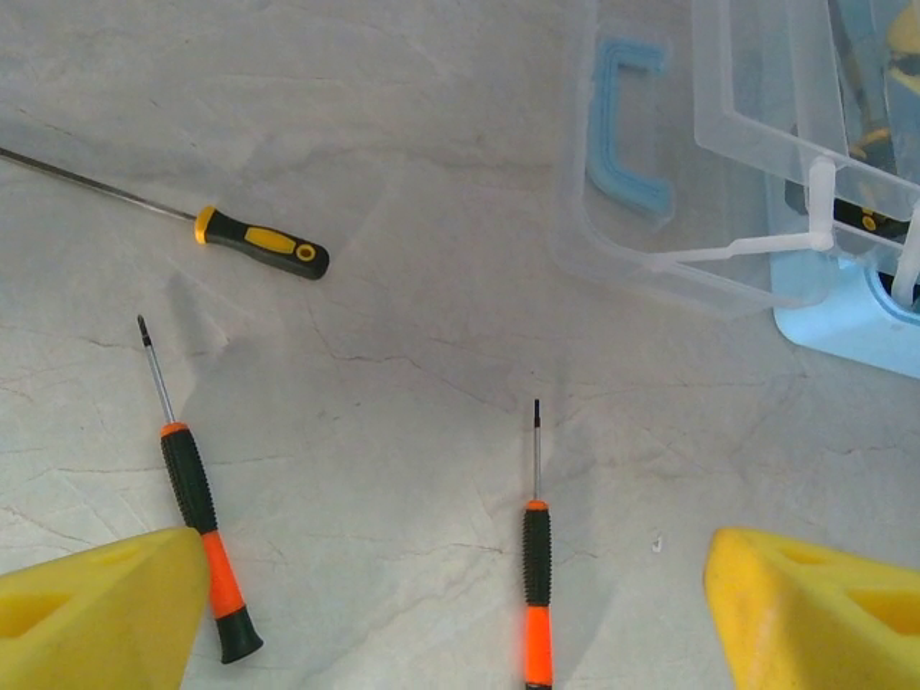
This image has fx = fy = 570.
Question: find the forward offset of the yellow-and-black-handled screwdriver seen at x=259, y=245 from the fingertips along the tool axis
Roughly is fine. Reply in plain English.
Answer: Counting only the direction the gripper points, the yellow-and-black-handled screwdriver seen at x=259, y=245 is ahead of the jaw tips by 183 mm.

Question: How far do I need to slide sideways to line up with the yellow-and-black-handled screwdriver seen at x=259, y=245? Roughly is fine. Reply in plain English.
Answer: The TCP must translate sideways to align with the yellow-and-black-handled screwdriver seen at x=259, y=245, by 88 mm to the left.

